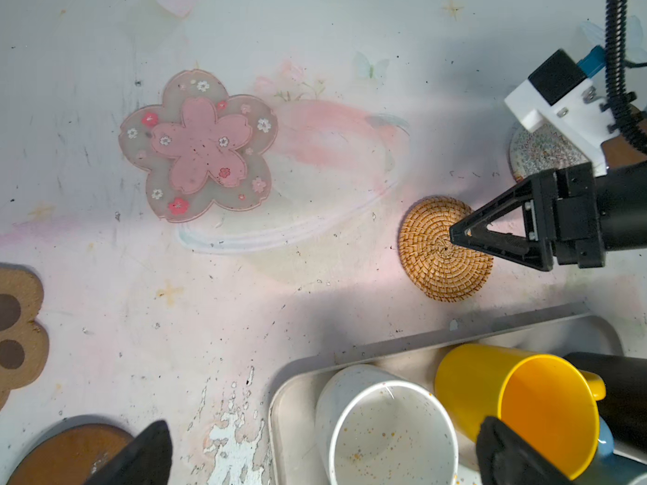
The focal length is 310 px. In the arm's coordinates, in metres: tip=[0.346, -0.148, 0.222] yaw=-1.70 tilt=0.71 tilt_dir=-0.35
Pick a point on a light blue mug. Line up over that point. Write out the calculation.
Light blue mug: pixel (641, 478)
Going straight down, the gripper lands at: (286, 349)
Offset right in the image ≈ 0.239 m
Offset up in the image ≈ -0.075 m
Image right, in the arm's axes = (cos(yaw), sin(yaw)) = (cos(-1.70), sin(-1.70)) = (-0.129, -0.992)
Image up, in the arm's axes = (-sin(yaw), cos(yaw)) = (0.992, -0.129)
Move = offset right × image right + offset up × image up = 0.239 × (-0.129, -0.992) + (-0.075) × (0.992, -0.129) = (-0.105, -0.227) m
Goal = tip + move = (0.346, -0.148) + (-0.105, -0.227) = (0.241, -0.375) m
Distance to move = √((-0.105)² + (-0.227)²) = 0.250 m
Lined up already (within 0.02 m)? 0.250 ≥ 0.02, so no
